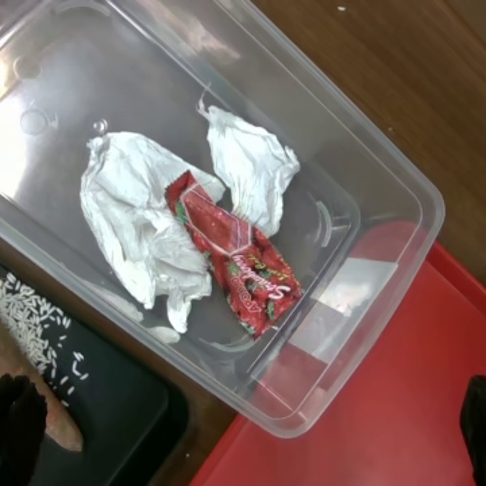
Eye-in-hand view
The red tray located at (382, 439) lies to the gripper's right.
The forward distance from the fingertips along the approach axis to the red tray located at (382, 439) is 19.5 centimeters.
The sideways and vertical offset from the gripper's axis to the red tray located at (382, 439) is 11.3 centimeters to the right and 24.6 centimeters down.
